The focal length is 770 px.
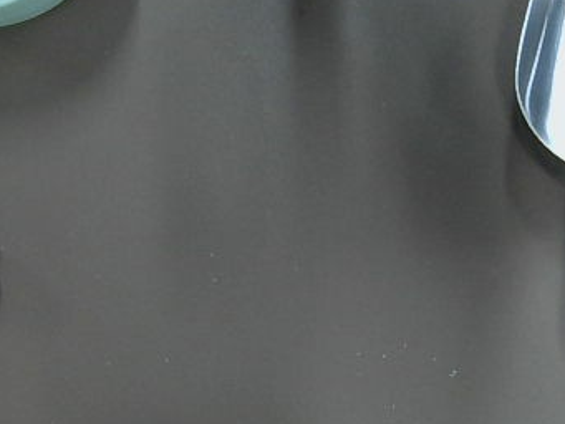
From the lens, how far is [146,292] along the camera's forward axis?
0.367 meters

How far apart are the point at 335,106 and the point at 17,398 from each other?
0.206 meters

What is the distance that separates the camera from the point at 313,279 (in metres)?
0.361

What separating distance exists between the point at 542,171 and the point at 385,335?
0.108 m

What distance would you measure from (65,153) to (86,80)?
3.8 cm

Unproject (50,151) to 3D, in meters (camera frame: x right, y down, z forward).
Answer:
(-0.113, -0.029, 0.384)

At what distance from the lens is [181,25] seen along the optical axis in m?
0.390

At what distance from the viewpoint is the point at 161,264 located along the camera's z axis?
0.369 metres

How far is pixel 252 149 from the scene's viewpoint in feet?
1.232

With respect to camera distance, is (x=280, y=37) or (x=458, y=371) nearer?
(x=458, y=371)

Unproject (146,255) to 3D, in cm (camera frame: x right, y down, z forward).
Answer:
(-6.5, 2.1, 37.0)

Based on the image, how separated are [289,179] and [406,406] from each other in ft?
0.397

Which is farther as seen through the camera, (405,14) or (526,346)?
(405,14)

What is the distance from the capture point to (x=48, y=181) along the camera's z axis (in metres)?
0.381

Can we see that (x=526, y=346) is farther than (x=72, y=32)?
No

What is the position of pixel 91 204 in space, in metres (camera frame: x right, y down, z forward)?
(-0.092, -0.003, 0.377)

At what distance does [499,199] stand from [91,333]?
20.4 cm

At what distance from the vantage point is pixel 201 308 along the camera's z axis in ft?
1.192

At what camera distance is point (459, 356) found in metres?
0.349

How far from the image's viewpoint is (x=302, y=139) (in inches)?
14.73

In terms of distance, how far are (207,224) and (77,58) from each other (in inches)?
4.21
